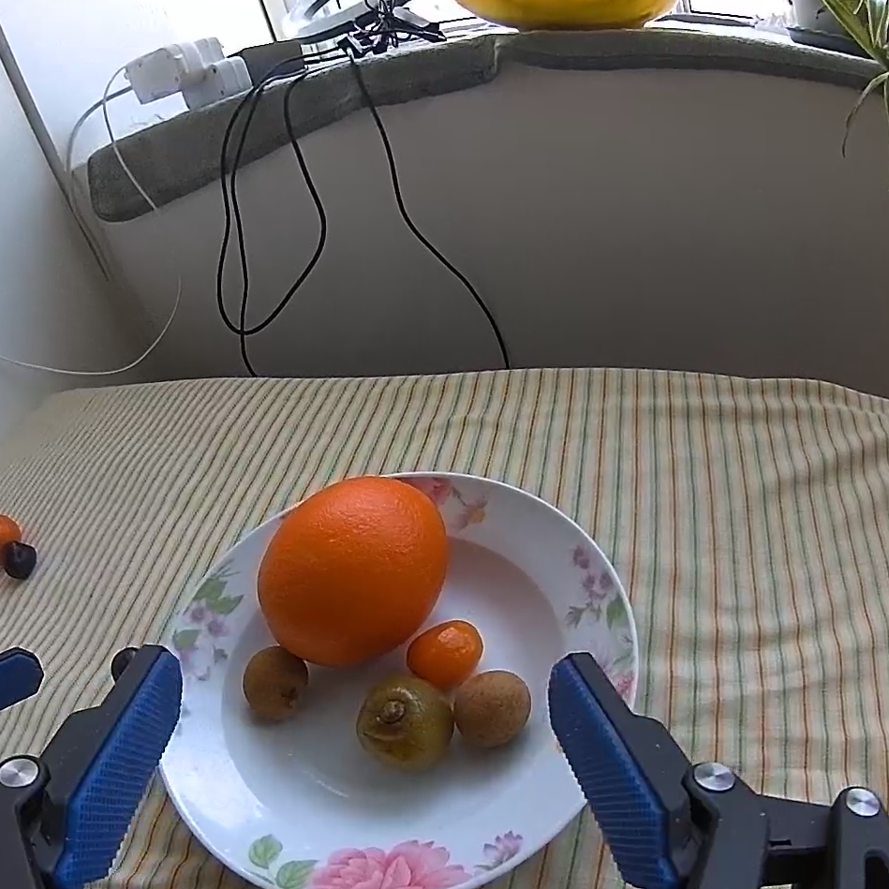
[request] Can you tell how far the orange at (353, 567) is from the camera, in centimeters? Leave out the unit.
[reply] 18.9
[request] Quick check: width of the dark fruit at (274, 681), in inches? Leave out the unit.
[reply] 0.9
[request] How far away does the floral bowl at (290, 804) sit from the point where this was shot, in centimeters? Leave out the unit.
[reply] 18.3
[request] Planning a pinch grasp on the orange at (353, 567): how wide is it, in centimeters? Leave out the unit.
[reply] 7.2
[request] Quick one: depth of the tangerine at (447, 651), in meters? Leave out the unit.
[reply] 0.195
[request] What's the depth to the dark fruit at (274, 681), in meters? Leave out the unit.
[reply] 0.206
